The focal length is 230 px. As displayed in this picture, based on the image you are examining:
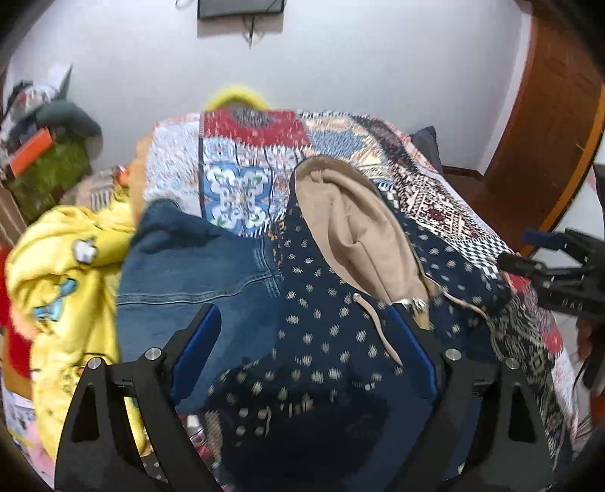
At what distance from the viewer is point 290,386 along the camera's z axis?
0.180 m

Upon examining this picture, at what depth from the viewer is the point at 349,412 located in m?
0.166

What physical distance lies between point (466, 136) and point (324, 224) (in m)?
1.853

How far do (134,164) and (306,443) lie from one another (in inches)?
18.57

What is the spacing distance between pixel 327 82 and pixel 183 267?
1192mm

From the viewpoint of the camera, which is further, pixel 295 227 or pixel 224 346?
pixel 295 227

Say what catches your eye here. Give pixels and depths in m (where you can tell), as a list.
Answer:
- tan-lined hood [355, 231]: 0.270 m
- navy patterned hoodie [325, 340]: 0.211 m
- yellow garment [64, 273]
- patchwork bed cover [250, 151]: 0.421 m

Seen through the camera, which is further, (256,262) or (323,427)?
(256,262)

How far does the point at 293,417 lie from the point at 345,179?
12.63 inches

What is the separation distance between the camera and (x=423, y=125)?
4.206 ft

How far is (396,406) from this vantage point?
167mm

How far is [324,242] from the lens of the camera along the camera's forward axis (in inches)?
11.78

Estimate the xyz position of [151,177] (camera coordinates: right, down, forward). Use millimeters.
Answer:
(-247, -108, 310)

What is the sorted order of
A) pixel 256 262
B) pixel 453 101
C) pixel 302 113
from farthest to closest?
pixel 453 101 > pixel 302 113 > pixel 256 262

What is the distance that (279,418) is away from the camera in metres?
0.164

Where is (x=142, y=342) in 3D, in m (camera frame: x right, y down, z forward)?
(-0.181, 0.111, 0.198)

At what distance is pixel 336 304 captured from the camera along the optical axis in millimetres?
241

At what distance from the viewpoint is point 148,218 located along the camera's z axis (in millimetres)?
268
